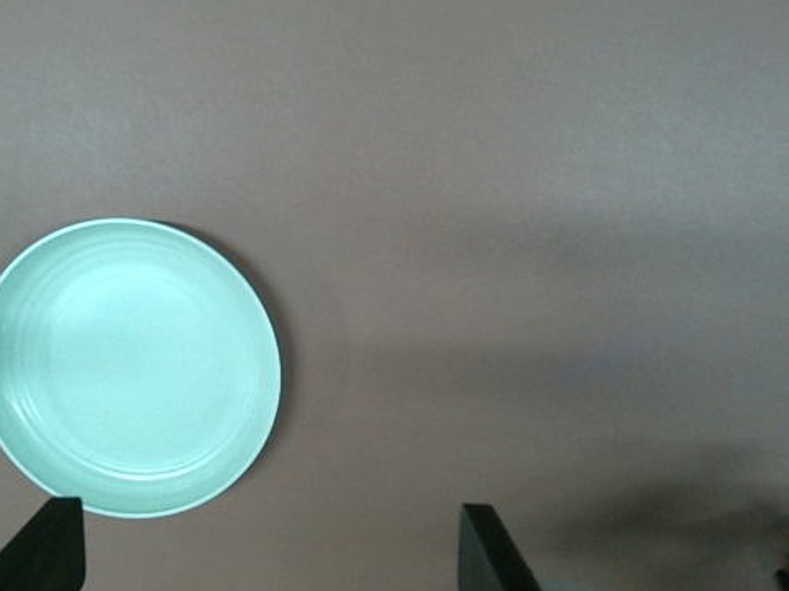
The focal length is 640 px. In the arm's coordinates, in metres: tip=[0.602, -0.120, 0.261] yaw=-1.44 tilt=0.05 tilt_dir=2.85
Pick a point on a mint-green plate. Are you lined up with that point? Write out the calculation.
Mint-green plate: at (126, 372)
Going straight down, the gripper lands at: (305, 336)
Gap right in the image ≈ -0.121 m
Gap up in the image ≈ -0.022 m
Image right, in the arm's axes = (cos(yaw), sin(yaw)) = (cos(-1.44), sin(-1.44)) = (0.130, -0.991)
Image up, in the arm's axes = (-sin(yaw), cos(yaw)) = (0.991, 0.130)
Move = gap right × image right + gap up × image up = -0.121 × (0.130, -0.991) + (-0.022) × (0.991, 0.130) = (-0.038, 0.117) m
Target = tip + move = (0.602, -0.120) + (-0.038, 0.117) = (0.564, -0.003) m
Distance to move = √((-0.038)² + 0.117²) = 0.123 m
Lined up (within 0.02 m)? 0.123 ≥ 0.02, so no
